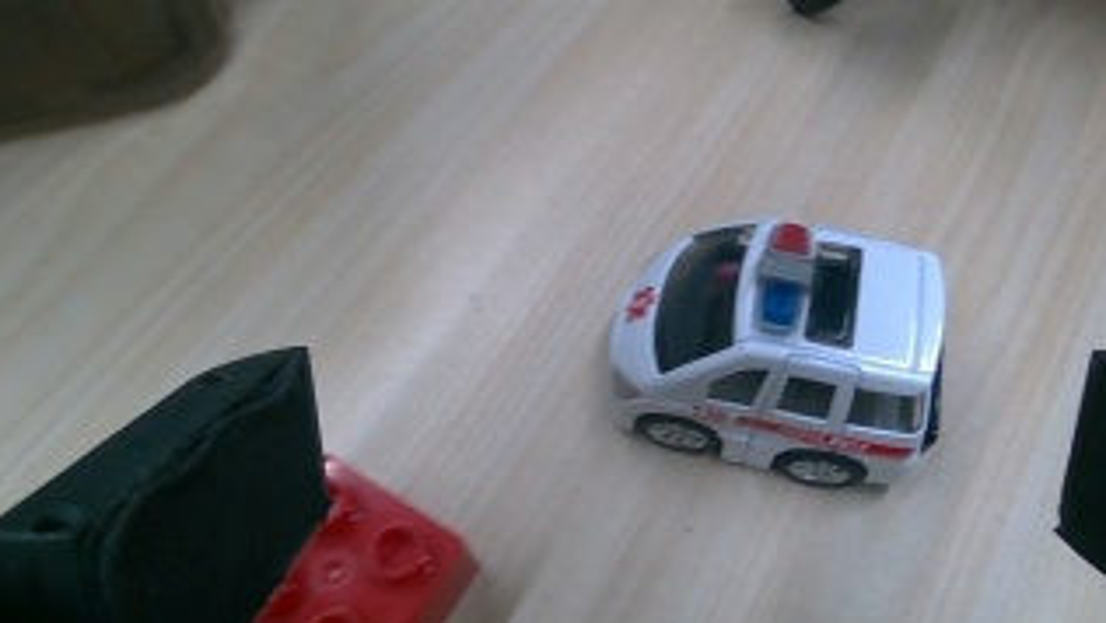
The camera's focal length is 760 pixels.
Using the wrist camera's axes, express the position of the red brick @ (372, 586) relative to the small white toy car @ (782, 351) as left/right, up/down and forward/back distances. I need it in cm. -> 6.8 cm left, 3.9 cm down, 0.1 cm back.
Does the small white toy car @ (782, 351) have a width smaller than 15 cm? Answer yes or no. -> Yes.
